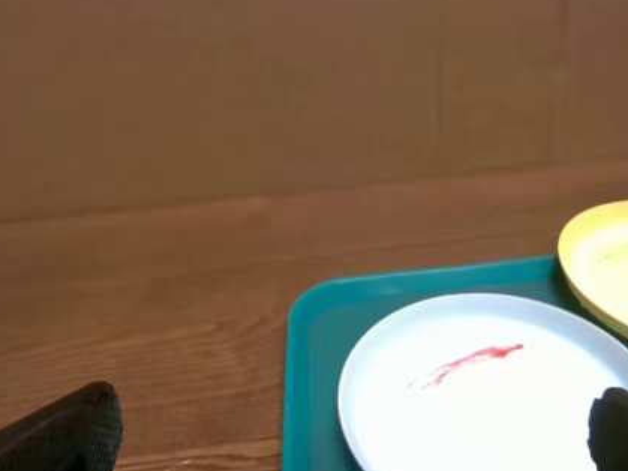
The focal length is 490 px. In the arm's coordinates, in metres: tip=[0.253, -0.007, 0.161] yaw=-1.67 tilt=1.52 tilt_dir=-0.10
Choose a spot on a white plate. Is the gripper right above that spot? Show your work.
White plate: at (505, 401)
Spot straight below the gripper: below the image
Error right in the image ≈ 0.083 m
Error up in the image ≈ 0.147 m
Image right, in the arm's axes = (cos(yaw), sin(yaw)) = (cos(-1.67), sin(-1.67)) = (-0.099, -0.995)
Image up, in the arm's axes = (-sin(yaw), cos(yaw)) = (0.995, -0.099)
Move = error right × image right + error up × image up = 0.083 × (-0.099, -0.995) + 0.147 × (0.995, -0.099) = (0.138, -0.097) m
New position = tip + move = (0.253, -0.007) + (0.138, -0.097) = (0.391, -0.104) m
Length of the move = √(0.138² + (-0.097)²) = 0.169 m
Lined up (within 0.02 m)? 0.169 ≥ 0.02, so no
